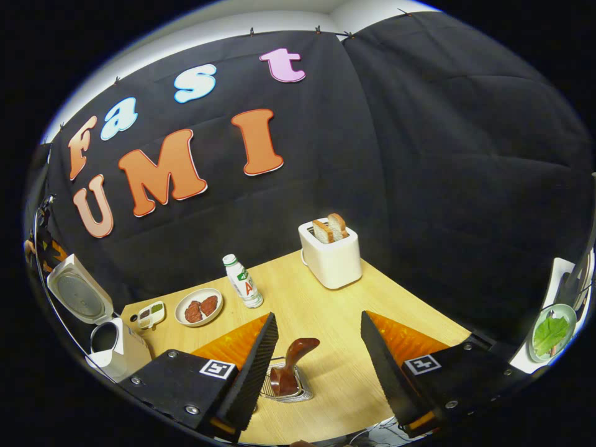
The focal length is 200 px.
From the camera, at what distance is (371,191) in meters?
0.92

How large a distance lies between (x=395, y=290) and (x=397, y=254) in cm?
55.9

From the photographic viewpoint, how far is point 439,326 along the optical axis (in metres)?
0.29

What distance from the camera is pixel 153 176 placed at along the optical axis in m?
0.62

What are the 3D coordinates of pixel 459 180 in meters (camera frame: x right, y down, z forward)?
(0.556, -0.176, 0.511)

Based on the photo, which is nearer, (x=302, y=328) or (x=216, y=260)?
(x=302, y=328)

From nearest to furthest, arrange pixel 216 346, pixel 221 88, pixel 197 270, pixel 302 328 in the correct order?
pixel 216 346, pixel 302 328, pixel 221 88, pixel 197 270

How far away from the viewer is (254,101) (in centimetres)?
65.6

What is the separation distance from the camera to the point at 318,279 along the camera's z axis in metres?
0.57

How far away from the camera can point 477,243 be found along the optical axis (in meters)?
0.50

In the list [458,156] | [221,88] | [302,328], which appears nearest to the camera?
[302,328]

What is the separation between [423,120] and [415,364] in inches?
32.12

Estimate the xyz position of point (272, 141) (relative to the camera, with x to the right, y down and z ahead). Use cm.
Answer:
(-10.6, -37.3, 73.9)

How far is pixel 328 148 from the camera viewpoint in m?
0.80

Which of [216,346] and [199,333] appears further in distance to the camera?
[199,333]

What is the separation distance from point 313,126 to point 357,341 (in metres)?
0.86

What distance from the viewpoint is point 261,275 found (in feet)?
2.32

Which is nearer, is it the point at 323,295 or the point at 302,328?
the point at 302,328

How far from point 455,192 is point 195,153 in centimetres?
98.5

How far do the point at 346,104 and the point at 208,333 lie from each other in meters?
1.13

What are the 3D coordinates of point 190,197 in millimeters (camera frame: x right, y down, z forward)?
(-428, -120, 706)

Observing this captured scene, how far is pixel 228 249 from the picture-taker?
826 mm

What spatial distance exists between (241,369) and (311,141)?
2.809ft
